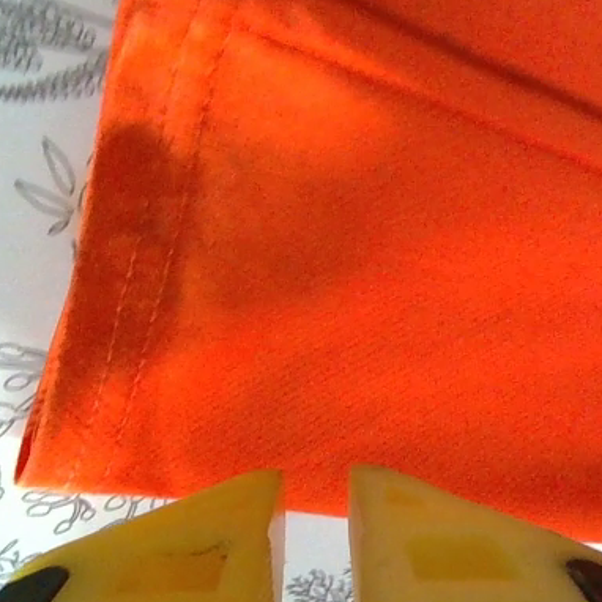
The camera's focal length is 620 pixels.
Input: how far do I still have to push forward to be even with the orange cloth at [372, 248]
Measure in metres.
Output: 0.047 metres or so.
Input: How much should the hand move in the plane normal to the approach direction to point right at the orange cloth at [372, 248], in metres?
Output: Move 0.012 metres right and 0.021 metres up.
